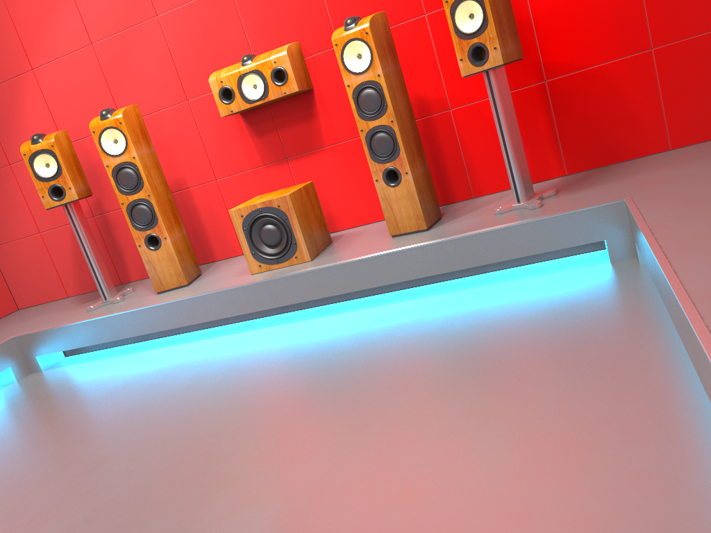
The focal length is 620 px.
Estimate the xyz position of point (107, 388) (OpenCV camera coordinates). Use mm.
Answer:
(-1200, 591, 2984)

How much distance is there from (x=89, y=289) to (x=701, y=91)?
13.0ft

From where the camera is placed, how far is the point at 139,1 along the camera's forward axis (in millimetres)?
3600

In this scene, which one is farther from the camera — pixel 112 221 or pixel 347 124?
pixel 112 221

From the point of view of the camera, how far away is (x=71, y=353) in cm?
384

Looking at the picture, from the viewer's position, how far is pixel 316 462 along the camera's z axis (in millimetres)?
1746

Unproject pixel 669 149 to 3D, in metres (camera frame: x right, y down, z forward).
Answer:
(1.56, -0.58, 3.07)

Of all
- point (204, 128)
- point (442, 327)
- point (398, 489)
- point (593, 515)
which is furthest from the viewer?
point (204, 128)

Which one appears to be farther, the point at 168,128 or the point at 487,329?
the point at 168,128

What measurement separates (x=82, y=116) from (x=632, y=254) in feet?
11.0

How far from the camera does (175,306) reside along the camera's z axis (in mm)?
3246

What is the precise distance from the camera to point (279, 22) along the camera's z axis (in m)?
3.41

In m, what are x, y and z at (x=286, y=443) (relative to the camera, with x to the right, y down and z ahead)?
(-0.21, 0.55, 1.91)

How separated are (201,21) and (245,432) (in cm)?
251

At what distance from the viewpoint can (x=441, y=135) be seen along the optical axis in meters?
3.36

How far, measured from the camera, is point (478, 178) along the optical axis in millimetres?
3375

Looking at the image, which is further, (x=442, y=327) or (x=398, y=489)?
(x=442, y=327)

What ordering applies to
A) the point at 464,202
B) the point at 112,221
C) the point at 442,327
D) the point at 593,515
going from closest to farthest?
the point at 593,515 < the point at 442,327 < the point at 464,202 < the point at 112,221

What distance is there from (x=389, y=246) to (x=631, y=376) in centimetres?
143

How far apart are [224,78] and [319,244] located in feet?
3.46

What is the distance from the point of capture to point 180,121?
377cm

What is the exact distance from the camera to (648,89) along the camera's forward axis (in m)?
3.01

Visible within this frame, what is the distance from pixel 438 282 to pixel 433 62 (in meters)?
1.18
